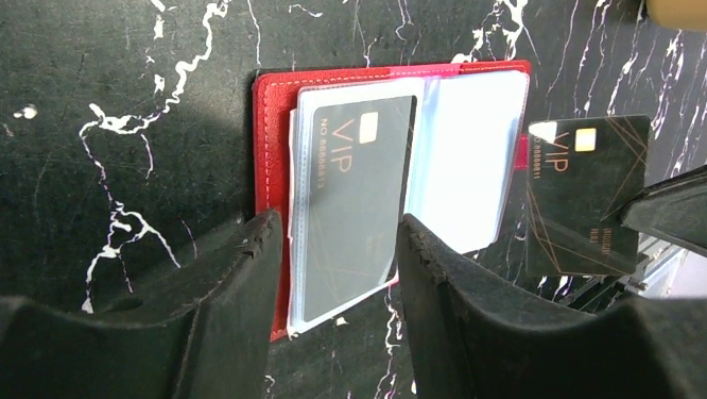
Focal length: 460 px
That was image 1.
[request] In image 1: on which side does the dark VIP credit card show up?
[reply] right
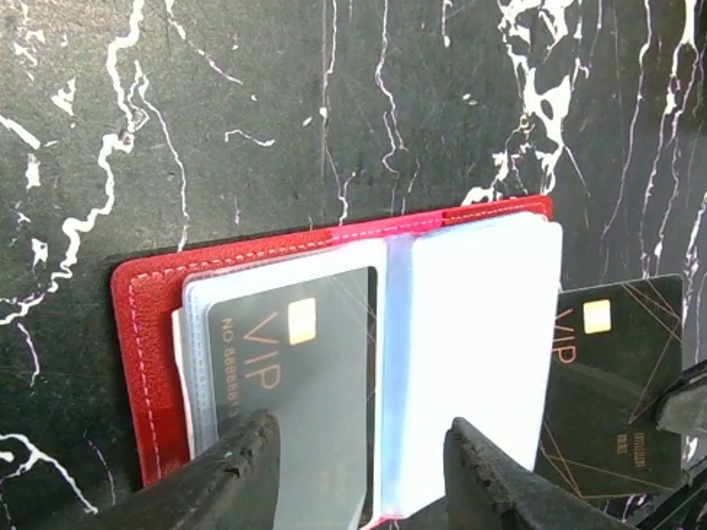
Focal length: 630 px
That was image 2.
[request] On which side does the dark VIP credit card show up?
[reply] right
